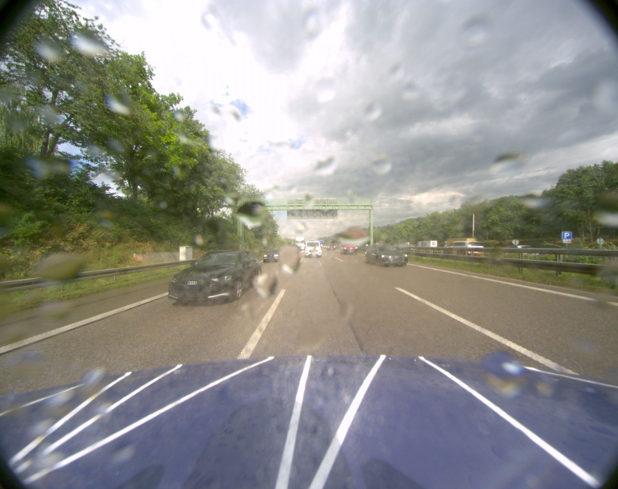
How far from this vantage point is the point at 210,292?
544 centimetres

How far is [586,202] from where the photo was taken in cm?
4198

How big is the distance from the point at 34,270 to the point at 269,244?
5705 centimetres

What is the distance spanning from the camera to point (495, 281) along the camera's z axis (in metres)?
8.66

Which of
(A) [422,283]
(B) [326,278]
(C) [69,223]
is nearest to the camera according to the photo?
(A) [422,283]

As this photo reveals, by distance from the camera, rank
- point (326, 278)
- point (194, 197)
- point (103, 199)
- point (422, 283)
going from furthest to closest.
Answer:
point (194, 197)
point (103, 199)
point (326, 278)
point (422, 283)

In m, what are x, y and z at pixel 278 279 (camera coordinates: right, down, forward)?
(-1.54, 1.58, 10.60)

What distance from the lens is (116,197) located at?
1783 centimetres

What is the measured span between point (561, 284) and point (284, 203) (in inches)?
1225

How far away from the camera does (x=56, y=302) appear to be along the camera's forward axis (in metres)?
6.80

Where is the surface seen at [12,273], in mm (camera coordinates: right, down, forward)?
(-11728, 1045, 8537)

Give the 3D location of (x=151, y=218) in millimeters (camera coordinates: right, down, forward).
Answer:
(-13901, -2468, 18942)

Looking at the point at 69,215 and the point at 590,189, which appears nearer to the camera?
the point at 69,215

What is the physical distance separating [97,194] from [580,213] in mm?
70893

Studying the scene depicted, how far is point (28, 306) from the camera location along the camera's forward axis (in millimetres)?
6220

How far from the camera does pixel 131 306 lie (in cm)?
637

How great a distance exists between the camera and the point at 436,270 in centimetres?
1188

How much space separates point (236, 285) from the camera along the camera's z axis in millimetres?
6216

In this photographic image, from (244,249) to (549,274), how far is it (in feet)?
101

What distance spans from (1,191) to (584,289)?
2410 cm

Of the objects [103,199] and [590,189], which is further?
[590,189]

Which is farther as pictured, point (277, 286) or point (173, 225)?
point (173, 225)

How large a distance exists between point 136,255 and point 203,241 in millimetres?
9091
